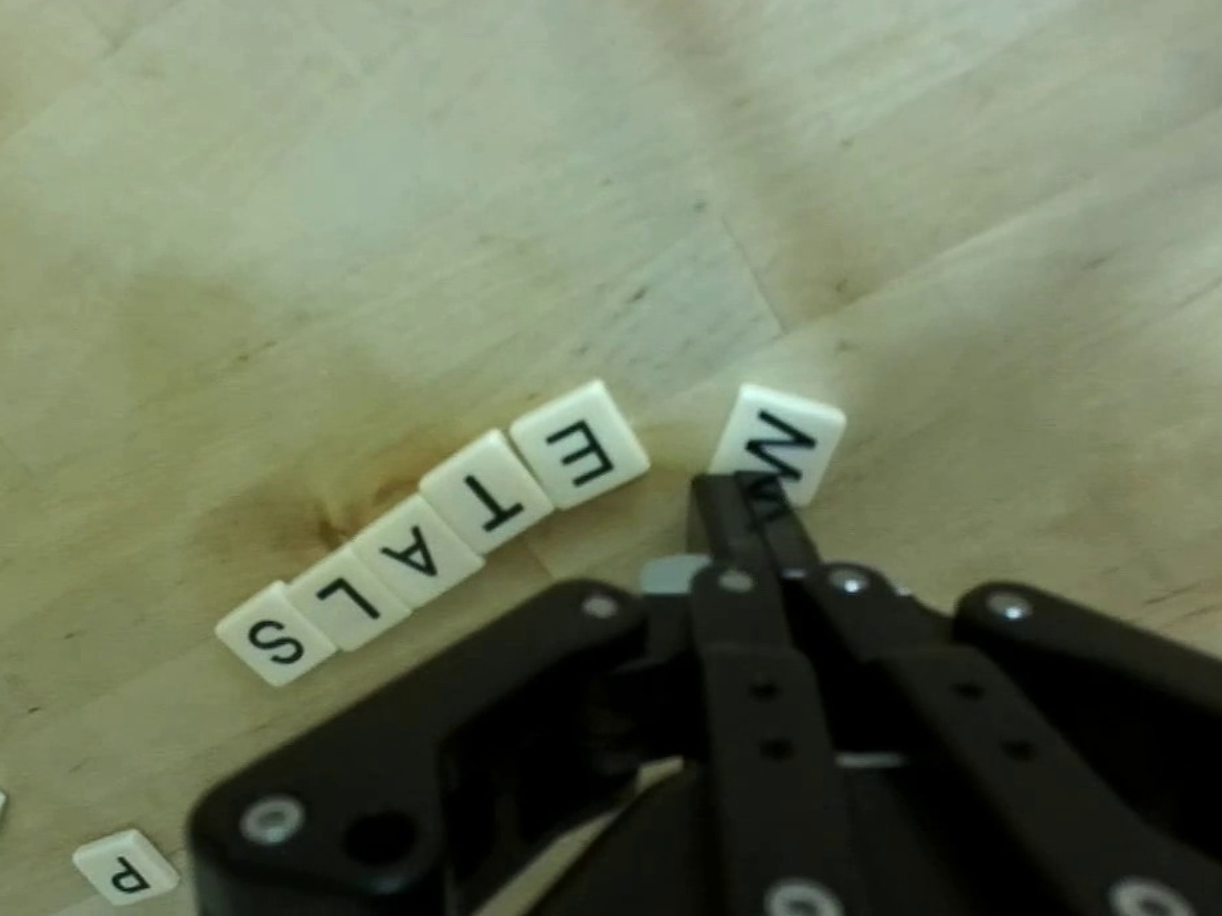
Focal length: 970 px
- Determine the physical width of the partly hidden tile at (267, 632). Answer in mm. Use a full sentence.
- Width-wise, the partly hidden tile at (267, 632) comes in at 20 millimetres.
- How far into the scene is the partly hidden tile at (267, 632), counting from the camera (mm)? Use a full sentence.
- Relative to the camera, the partly hidden tile at (267, 632) sits at a depth of 194 millimetres.
